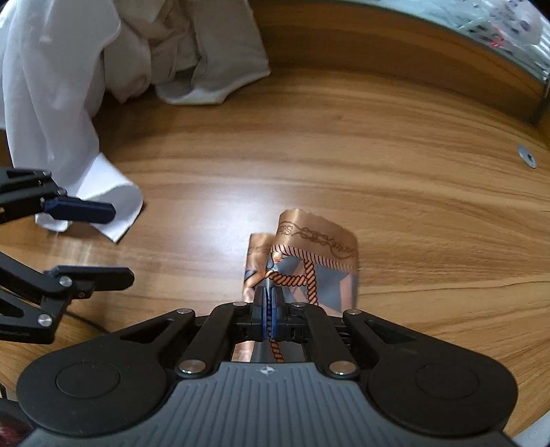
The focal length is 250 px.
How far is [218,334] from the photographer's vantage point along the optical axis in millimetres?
72

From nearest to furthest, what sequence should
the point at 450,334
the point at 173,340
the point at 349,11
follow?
the point at 173,340 → the point at 450,334 → the point at 349,11

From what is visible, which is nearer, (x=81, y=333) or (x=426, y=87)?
(x=81, y=333)

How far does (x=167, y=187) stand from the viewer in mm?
328

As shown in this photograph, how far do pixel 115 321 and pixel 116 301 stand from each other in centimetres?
2.5

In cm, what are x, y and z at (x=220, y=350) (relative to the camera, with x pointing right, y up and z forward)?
(-1.3, -3.5, 6.3)

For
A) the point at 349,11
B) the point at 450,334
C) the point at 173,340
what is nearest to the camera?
the point at 173,340

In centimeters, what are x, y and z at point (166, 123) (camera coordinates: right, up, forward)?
(-17.2, 17.0, 38.4)

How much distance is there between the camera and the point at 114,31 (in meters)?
0.211

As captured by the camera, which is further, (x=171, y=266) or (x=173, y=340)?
(x=171, y=266)

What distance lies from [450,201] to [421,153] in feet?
0.286

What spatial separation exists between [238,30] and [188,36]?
8.6 cm

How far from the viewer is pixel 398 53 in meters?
0.373

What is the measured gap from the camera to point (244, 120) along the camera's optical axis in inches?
14.73

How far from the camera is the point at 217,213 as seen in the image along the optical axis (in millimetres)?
306

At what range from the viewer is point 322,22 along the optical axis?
33.2 cm

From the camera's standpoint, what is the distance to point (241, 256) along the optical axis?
0.280 m

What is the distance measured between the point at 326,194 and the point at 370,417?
0.943 feet

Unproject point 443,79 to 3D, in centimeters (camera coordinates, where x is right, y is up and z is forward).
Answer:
(38.9, 32.3, 40.4)

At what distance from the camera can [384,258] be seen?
270 mm

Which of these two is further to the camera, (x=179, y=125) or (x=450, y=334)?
(x=179, y=125)

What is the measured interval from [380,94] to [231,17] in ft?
0.981

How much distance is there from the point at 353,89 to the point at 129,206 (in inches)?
16.11
